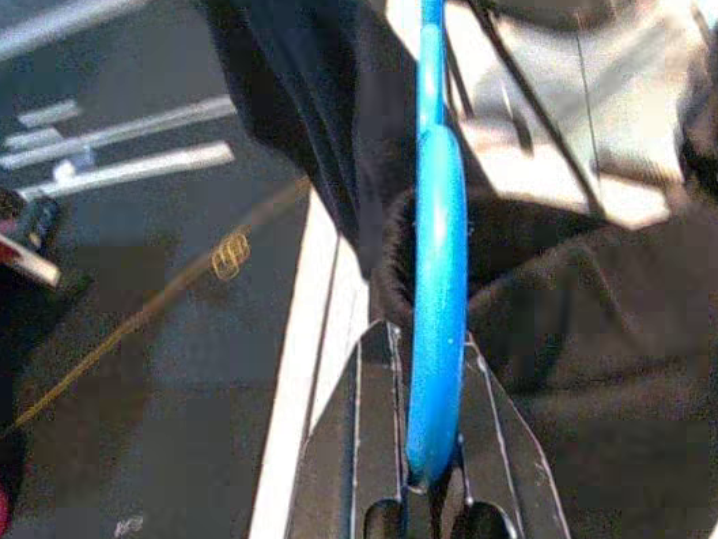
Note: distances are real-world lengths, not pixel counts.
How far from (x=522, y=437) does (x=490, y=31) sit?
89.9 centimetres

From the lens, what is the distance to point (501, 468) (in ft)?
0.228

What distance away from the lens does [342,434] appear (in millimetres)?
73

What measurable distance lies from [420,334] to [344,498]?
0.071 ft

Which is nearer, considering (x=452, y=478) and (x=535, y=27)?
(x=452, y=478)

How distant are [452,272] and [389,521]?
0.031 metres

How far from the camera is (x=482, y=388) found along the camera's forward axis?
0.081 meters

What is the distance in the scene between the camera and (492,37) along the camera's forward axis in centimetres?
86.7

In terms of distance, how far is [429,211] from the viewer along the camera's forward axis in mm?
71

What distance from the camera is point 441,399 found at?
0.067 metres

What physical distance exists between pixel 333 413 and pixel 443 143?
0.041 metres

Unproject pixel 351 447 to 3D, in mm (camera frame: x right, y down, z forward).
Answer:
(-1, 23, 71)

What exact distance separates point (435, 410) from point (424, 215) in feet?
0.080

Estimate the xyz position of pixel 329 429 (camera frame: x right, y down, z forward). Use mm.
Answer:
(-4, 22, 74)

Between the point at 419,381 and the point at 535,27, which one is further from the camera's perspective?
the point at 535,27

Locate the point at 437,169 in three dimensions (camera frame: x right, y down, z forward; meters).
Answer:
(0.011, -0.014, 0.075)

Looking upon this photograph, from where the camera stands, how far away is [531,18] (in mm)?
881

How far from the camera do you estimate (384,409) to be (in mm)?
78

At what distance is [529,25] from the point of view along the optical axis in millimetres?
897
